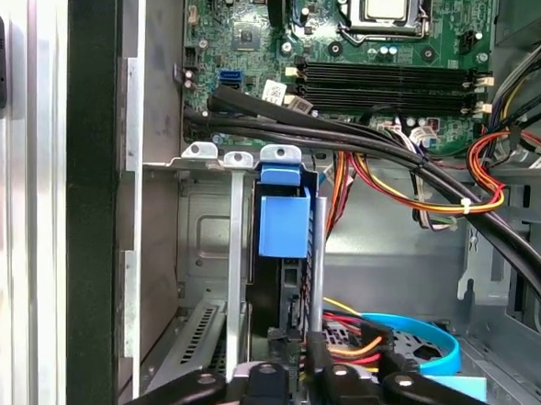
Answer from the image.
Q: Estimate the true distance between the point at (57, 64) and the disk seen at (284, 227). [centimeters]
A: Close to 27.3cm.
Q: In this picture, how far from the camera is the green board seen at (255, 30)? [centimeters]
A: 28.7cm from the camera.
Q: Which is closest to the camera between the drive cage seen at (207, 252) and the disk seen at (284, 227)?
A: Closer: the disk
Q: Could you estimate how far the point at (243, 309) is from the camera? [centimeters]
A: It's about 16.3cm away.
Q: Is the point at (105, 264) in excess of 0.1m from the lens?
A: yes
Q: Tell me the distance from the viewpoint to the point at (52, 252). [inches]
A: Depth: 12.5in.
